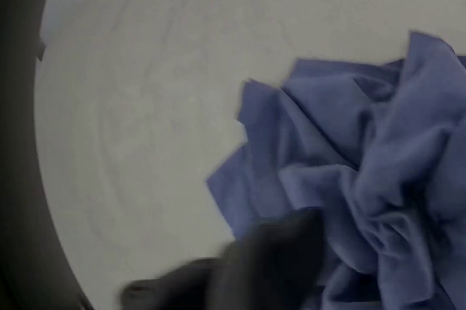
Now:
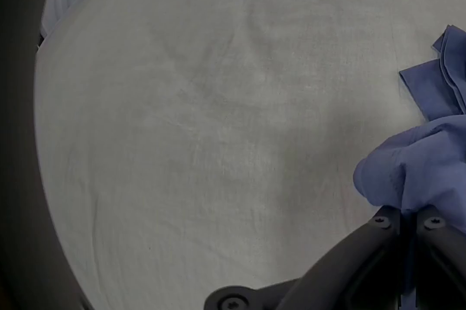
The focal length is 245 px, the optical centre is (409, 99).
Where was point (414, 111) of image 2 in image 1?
[231, 232]
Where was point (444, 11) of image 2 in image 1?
[269, 40]
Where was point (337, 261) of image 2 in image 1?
on the gripper
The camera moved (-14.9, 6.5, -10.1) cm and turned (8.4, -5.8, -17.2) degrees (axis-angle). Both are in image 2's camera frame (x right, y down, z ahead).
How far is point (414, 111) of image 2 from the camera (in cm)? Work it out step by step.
Same point in image 1: (231, 232)
Lens distortion: too large to triangulate
Depth ≈ 23.5 cm
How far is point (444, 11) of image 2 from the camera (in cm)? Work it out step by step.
Same point in image 1: (269, 40)
Lens distortion: too large to triangulate
Depth ≈ 33.6 cm
